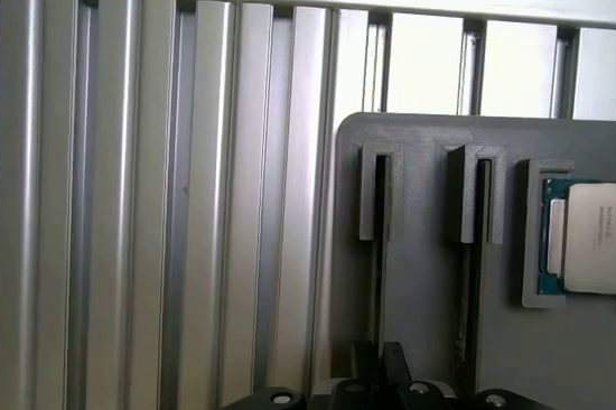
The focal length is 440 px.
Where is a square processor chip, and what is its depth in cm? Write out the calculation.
Location: (608, 232)
Edge pixels: (606, 293), (610, 182)
Size in pixels = √((610 − 606)² + (293 − 182)²) = 111 px
Actual size ≈ 4.2 cm
Depth = focal length × actual size ÷ size in pixels = 440 × 4.2 ÷ 111 = 16.6 cm
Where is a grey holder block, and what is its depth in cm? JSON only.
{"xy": [541, 168], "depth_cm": 16.6}
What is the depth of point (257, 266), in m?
0.185
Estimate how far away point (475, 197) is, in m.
0.156
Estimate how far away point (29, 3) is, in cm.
17.8
